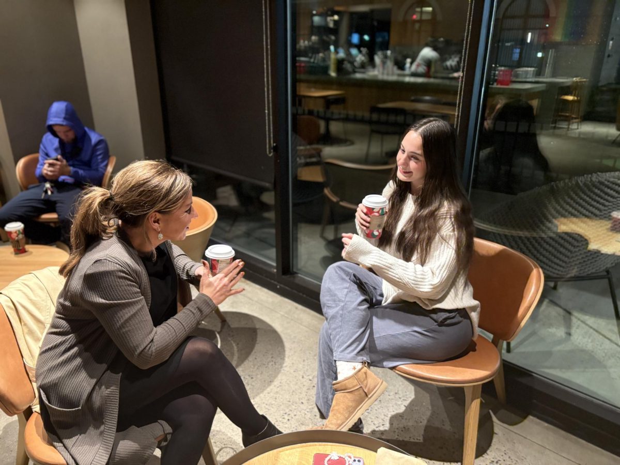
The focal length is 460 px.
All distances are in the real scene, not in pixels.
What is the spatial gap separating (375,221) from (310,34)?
4.97 ft

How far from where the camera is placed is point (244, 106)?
9.83 ft

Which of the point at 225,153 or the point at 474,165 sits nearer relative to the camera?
the point at 474,165

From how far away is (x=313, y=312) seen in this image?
2963 millimetres

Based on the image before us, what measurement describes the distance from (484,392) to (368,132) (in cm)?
157

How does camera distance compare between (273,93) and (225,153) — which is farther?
(225,153)

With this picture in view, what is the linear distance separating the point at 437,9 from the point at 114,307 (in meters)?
1.95

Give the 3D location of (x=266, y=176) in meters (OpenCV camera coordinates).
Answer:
(-0.28, -0.36, 3.03)

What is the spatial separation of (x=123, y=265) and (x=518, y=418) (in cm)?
185

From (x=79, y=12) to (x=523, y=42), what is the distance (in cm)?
345

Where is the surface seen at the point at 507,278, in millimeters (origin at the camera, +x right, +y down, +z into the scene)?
(782, 181, 1827)

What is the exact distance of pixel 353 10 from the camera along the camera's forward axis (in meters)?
2.49

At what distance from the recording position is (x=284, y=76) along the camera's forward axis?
107 inches

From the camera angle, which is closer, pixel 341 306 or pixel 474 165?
pixel 341 306

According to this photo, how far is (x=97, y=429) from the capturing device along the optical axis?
137 centimetres

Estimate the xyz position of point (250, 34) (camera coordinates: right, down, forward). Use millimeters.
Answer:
(-357, -1192, 2785)

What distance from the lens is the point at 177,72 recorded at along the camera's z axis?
3.40m

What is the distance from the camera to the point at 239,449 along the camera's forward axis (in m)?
1.95

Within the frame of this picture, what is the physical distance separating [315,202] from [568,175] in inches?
62.8

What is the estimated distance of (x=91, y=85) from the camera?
155 inches

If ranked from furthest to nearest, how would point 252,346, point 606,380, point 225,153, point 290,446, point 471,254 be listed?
point 225,153
point 252,346
point 606,380
point 471,254
point 290,446

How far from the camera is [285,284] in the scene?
3145 millimetres

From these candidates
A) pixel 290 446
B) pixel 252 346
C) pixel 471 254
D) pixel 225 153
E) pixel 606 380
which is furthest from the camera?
pixel 225 153
